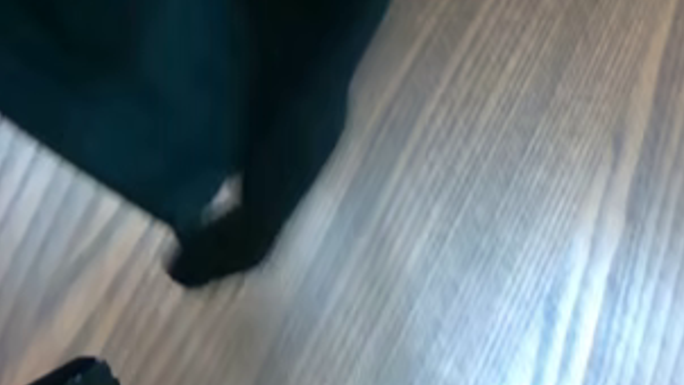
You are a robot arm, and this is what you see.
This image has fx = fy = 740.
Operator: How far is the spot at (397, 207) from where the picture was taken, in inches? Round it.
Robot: 11
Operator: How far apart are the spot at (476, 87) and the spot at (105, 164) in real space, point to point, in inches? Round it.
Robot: 5
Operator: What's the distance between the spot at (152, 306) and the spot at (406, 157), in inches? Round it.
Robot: 4
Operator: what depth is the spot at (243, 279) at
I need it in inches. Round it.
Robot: 10
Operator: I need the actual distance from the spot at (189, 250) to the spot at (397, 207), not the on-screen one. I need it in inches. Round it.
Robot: 3
